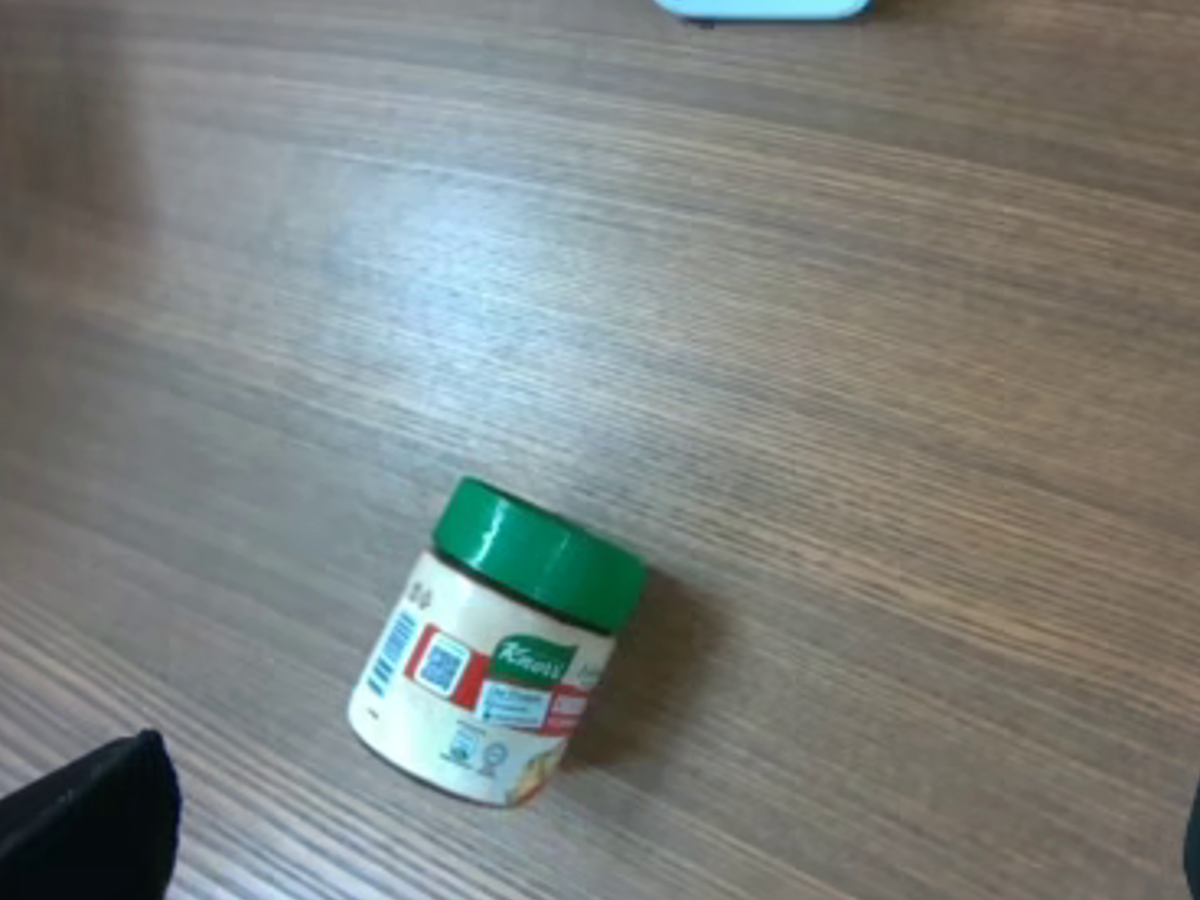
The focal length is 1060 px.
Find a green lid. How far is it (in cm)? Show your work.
Location: (507, 539)
Edges: (446, 514), (635, 602)
Size in pixels = sqrt((635 - 446)**2 + (602 - 514)**2) = 208 px
Actual size ~ 6.2 cm
Depth = focal length * actual size / size in pixels = 1060 * 6.2 / 208 = 31.6 cm
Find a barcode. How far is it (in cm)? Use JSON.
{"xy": [399, 640], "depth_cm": 30.8}
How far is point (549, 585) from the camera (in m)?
0.299
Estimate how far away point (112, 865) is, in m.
0.085
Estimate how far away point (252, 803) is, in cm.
38.1
